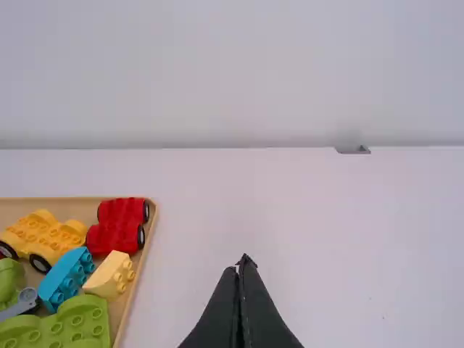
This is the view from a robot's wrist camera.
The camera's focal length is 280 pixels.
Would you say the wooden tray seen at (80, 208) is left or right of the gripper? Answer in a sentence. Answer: Relative to my fingers, the wooden tray seen at (80, 208) is on my left.
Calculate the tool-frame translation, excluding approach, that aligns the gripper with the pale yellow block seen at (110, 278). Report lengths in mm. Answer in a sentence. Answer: Move the gripper 124 mm to the left and 136 mm down.
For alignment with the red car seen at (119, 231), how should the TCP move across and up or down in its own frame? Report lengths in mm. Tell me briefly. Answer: Go 138 mm to the left and 129 mm down.
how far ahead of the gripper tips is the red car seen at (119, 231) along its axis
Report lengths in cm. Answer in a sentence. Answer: For the fingertips to be even with the red car seen at (119, 231), the arm must advance 19.6 cm.
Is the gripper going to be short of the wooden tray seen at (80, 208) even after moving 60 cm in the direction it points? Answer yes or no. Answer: no
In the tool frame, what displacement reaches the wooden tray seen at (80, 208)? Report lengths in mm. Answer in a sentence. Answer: Move the gripper 226 mm to the left, 144 mm down and 270 mm forward.
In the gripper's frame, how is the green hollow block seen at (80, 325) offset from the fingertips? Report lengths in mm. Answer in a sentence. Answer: Move 136 mm to the left, 148 mm down and 89 mm forward.
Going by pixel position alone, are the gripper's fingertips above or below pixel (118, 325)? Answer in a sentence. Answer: The gripper's fingertips appear above pixel (118, 325) in the image.
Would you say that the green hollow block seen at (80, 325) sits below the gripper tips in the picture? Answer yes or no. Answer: Yes.
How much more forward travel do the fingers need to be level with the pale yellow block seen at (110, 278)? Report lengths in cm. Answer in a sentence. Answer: Along the tool axis, the pale yellow block seen at (110, 278) sits beyond the tool tip by 13.1 cm.
